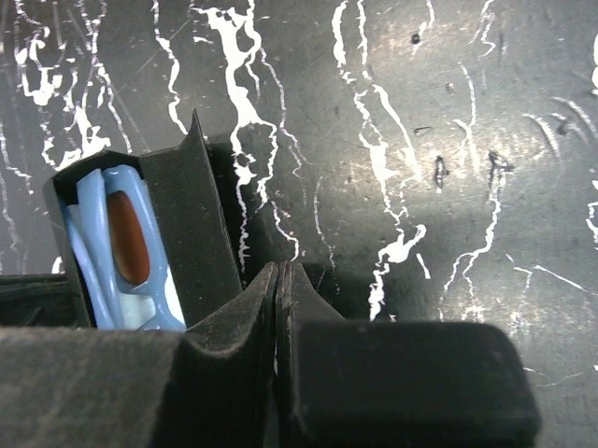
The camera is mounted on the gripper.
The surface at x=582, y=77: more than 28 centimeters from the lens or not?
No
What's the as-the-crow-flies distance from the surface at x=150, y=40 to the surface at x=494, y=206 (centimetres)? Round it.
19 centimeters
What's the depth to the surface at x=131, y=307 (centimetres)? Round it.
18 centimeters
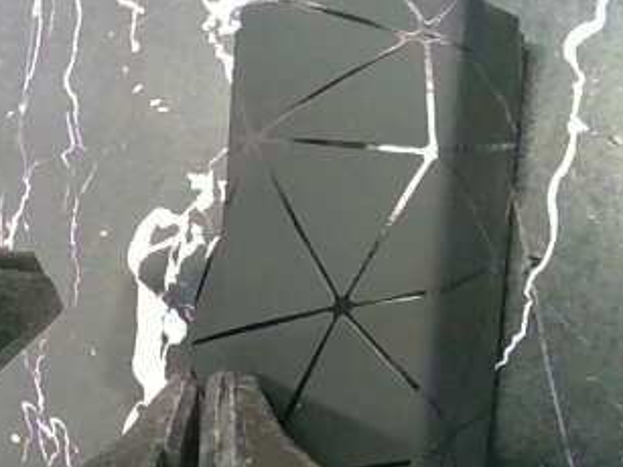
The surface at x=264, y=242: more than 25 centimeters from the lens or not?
No
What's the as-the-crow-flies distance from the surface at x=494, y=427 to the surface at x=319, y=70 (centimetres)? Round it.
8 centimeters
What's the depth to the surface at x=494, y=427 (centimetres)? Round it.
16 centimeters
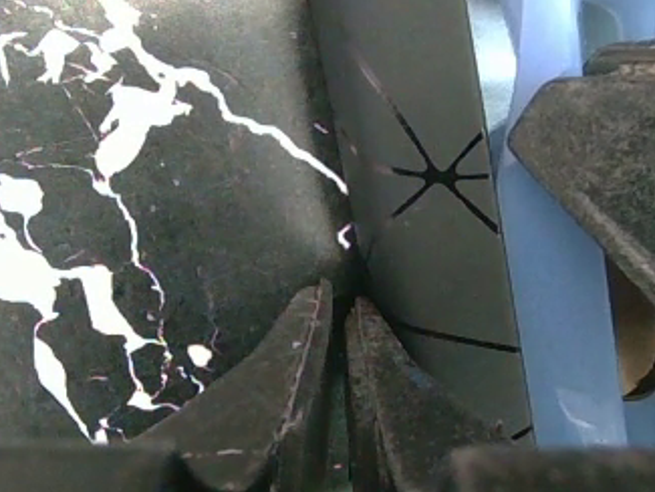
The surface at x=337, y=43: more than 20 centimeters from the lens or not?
No
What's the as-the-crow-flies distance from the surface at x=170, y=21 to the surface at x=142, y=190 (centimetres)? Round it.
3 centimeters
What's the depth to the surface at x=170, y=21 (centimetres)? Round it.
13 centimeters
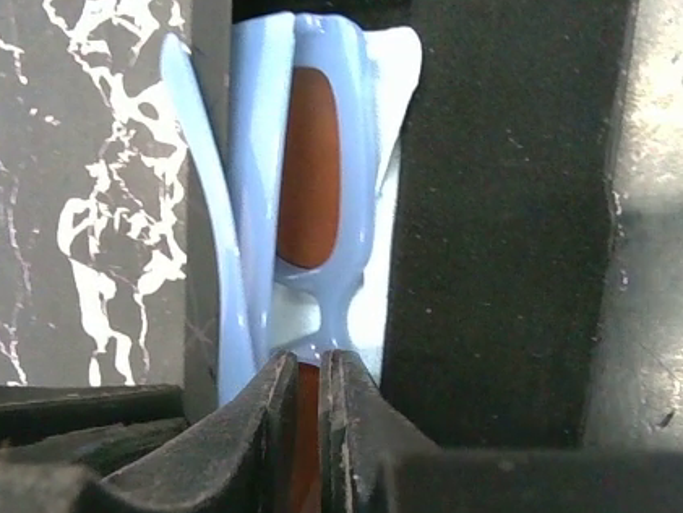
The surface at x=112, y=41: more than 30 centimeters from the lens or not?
No
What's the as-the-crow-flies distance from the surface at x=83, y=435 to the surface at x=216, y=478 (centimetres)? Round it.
9 centimeters
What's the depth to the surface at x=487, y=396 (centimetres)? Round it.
15 centimeters
